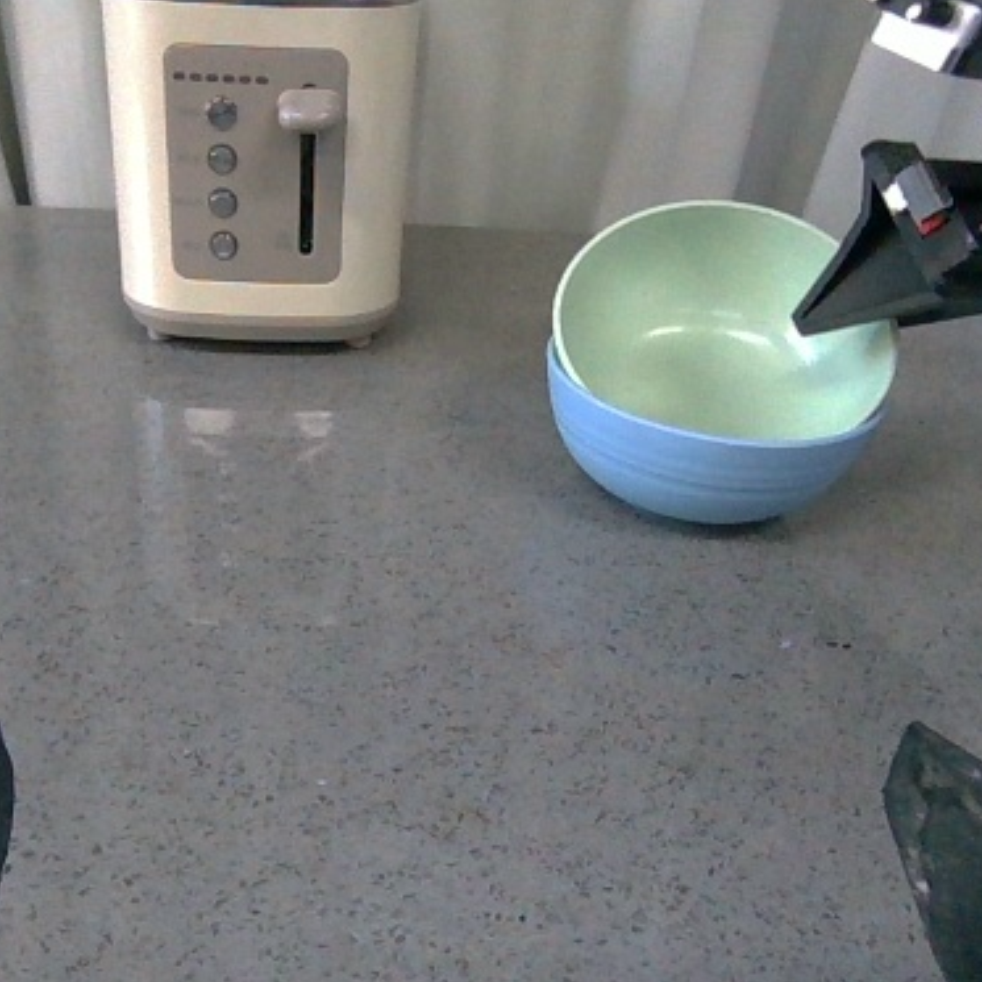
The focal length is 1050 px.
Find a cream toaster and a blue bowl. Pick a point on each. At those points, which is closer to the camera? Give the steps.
Cream toaster: pixel (264, 56), depth ≈ 47.2 cm
Blue bowl: pixel (677, 472), depth ≈ 39.1 cm
Comparison: 39.1 < 47.2
Closer: blue bowl
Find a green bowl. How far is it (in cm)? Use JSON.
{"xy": [677, 298], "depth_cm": 46.7}
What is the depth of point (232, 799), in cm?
29.9
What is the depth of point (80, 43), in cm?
71.1
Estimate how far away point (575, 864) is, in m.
0.283
